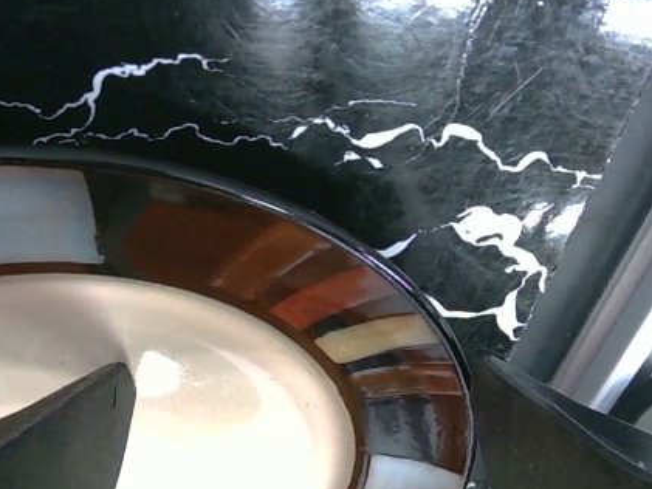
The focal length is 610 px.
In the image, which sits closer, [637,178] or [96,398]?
[96,398]

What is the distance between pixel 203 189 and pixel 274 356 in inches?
2.36

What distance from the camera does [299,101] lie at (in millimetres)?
131

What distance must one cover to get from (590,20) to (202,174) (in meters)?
0.092

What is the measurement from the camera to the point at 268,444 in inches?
6.90

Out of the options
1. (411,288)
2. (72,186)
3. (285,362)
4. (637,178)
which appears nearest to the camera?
(72,186)

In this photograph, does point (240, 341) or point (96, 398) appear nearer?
point (96, 398)

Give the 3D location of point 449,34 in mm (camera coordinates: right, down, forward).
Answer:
(26, -44, 131)

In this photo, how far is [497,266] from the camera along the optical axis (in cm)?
17.1

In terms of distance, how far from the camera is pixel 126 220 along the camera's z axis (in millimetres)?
111

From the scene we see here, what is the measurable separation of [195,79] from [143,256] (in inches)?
1.44

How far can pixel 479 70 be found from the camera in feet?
0.451

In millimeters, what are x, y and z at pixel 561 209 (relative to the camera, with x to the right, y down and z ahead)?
(62, -9, 165)

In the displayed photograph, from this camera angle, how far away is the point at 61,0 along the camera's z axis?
10.9cm

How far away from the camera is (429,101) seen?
13.9 cm

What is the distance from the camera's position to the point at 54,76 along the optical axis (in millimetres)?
115

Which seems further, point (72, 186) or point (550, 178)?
point (550, 178)

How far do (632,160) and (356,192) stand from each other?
9.1cm

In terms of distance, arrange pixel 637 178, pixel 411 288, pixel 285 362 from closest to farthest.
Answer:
pixel 411 288, pixel 285 362, pixel 637 178

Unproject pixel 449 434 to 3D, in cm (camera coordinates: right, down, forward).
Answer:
(3.4, 5.2, 16.5)

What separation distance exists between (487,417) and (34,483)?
92 mm

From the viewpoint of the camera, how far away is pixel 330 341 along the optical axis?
5.73 inches

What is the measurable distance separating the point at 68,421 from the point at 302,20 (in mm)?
88
